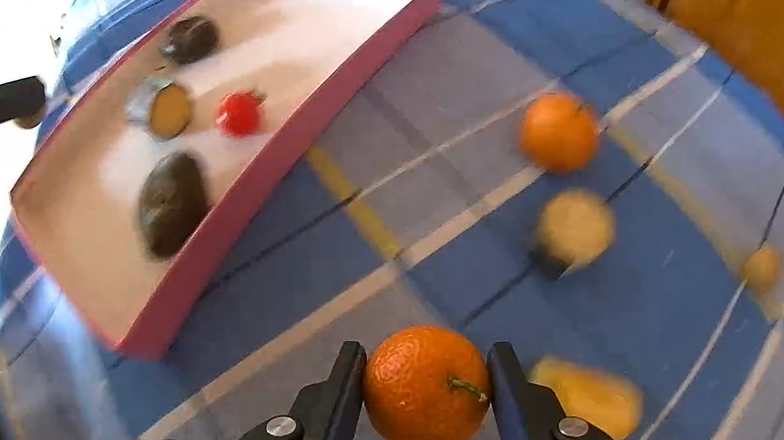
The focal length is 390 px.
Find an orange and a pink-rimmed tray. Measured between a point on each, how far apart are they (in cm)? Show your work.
Orange: pixel (425, 379), depth ≈ 9.5 cm
Pink-rimmed tray: pixel (308, 27), depth ≈ 24.6 cm
Difference across the image ≈ 21.3 cm
Depth difference = 24.6 − 9.5 = 15.1 cm
Straight-line distance = √(difference across the image² + depth difference²) = √(21.3² + 15.1²) = 26.1 cm
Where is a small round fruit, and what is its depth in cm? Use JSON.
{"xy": [560, 125], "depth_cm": 17.7}
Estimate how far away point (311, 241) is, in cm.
17.6
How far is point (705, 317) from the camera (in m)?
0.168
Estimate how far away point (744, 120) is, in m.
0.236
